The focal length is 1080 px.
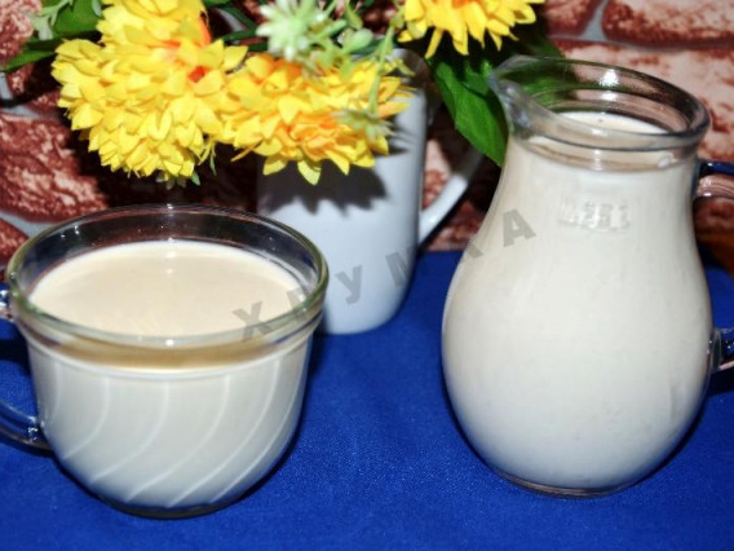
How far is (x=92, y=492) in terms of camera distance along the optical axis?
64 centimetres

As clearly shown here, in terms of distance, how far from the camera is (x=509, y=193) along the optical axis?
2.04ft

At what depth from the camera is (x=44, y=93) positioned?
0.83 meters

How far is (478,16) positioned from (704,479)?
331 mm

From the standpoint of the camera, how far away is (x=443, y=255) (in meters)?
0.95

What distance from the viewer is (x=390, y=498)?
2.19 ft

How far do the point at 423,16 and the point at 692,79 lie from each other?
41 cm

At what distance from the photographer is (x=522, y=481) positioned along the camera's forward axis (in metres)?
0.67

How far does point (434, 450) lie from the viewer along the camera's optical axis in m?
0.71

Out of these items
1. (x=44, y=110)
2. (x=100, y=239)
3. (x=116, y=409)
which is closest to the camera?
(x=116, y=409)

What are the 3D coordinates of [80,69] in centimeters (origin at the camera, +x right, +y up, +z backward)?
(-16, 12, -61)

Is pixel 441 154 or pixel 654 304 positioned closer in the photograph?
pixel 654 304

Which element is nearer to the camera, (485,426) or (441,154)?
(485,426)

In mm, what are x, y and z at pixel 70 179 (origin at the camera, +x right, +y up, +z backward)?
(-236, 77, -867)

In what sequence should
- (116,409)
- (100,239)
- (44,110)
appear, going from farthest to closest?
(44,110) → (100,239) → (116,409)

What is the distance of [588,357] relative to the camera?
0.59 m

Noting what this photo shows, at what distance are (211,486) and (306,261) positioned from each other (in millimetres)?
145

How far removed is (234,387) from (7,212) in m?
0.38

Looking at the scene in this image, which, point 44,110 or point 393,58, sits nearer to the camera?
point 393,58

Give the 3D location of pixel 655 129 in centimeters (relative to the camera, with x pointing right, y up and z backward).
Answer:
(17, 9, -65)

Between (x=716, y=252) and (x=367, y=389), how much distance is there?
39 centimetres

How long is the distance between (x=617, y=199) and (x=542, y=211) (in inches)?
1.7

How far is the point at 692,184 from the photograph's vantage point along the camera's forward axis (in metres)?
0.61
